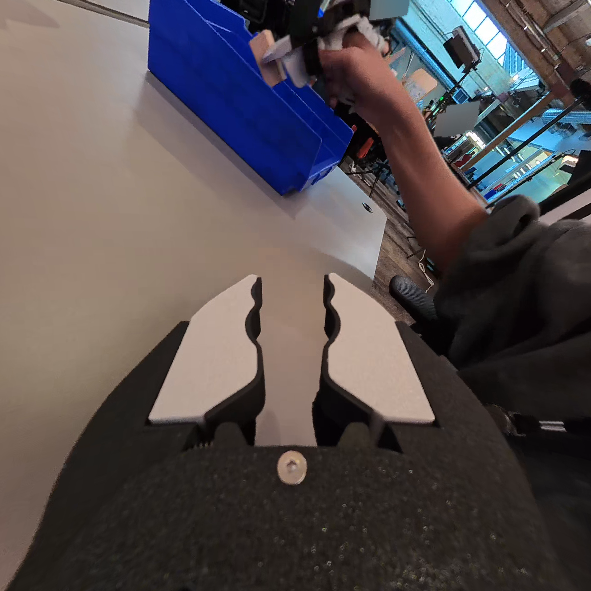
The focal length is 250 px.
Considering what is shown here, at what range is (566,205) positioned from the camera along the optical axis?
19.06 inches

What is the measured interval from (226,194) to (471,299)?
363 millimetres

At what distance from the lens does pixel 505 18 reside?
4.470 metres

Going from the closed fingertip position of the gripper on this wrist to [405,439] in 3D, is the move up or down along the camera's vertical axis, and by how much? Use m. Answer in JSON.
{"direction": "down", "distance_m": 0.043}

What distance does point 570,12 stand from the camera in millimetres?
3869

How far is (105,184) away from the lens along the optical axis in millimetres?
220

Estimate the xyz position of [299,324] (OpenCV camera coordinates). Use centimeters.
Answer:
(0.5, 3.1, 26.8)

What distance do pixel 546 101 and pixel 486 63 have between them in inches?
55.07

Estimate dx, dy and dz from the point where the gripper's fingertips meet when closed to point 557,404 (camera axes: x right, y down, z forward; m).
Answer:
(0.237, 0.108, 0.080)

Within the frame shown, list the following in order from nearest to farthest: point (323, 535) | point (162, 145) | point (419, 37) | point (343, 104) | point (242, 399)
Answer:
1. point (323, 535)
2. point (242, 399)
3. point (162, 145)
4. point (343, 104)
5. point (419, 37)

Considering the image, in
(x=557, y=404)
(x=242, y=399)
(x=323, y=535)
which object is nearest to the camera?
(x=323, y=535)

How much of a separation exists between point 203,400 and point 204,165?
334mm

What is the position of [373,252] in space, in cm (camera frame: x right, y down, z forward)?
(15.2, -8.4, 48.4)

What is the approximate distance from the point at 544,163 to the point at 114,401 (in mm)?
4671

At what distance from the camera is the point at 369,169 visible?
3.410m

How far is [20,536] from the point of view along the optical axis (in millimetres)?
105

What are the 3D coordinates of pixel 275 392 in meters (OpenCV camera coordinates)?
(-0.017, 0.082, 0.208)

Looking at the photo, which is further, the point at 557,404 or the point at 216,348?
the point at 557,404

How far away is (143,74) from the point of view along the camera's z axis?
13.78 inches

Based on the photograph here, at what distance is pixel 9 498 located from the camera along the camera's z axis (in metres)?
0.108

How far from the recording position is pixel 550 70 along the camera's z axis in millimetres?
4500

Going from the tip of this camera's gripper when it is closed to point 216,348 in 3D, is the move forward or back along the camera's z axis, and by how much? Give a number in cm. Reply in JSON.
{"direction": "back", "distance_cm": 6.2}

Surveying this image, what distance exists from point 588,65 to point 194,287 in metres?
7.559

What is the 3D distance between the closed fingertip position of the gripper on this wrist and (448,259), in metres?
0.336

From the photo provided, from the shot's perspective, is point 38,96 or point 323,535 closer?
point 323,535

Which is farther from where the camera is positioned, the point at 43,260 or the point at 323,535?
the point at 43,260

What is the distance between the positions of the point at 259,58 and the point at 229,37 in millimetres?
135
